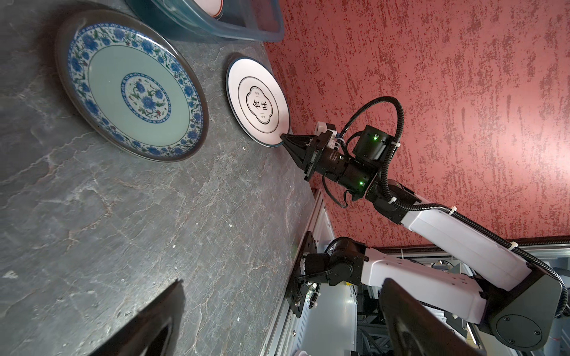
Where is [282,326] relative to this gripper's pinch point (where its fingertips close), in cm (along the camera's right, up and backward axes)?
(0.0, -21.9, -29.1)

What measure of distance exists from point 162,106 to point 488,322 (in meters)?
0.536

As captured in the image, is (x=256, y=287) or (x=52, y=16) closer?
(x=52, y=16)

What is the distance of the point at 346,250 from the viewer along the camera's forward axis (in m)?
0.416

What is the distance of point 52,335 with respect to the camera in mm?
141

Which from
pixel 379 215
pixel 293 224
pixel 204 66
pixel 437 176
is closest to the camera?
pixel 204 66

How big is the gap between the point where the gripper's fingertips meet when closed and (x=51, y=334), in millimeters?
177

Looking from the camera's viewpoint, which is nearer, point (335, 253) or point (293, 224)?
point (335, 253)

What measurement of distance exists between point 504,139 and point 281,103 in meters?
0.592

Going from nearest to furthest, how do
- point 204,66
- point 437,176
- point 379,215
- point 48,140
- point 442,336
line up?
point 442,336 < point 48,140 < point 204,66 < point 437,176 < point 379,215

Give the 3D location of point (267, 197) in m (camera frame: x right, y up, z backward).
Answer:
(-0.033, -0.041, -0.426)

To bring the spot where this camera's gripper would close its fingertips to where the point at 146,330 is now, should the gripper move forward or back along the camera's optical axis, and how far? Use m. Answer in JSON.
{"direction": "back", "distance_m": 0.025}

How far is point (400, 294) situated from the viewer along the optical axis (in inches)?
3.18

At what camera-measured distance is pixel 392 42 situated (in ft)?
1.711

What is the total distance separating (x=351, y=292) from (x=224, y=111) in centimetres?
87.7

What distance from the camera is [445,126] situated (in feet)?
1.819

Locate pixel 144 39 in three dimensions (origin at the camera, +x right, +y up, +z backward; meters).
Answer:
(-0.162, 0.149, -0.233)

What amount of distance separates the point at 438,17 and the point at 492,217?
0.555 m

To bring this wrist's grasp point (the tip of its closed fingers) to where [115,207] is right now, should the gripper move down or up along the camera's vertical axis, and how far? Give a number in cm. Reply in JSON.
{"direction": "up", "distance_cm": 2.4}

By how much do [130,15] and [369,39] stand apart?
0.533 meters

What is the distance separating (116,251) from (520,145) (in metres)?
0.849

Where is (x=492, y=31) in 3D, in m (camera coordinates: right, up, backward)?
(0.477, 0.309, -0.454)

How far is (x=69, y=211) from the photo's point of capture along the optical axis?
0.525 feet

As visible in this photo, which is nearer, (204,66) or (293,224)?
(204,66)

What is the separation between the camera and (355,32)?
538mm

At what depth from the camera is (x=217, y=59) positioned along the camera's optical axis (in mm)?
365

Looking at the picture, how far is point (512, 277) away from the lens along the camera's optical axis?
29.2 cm
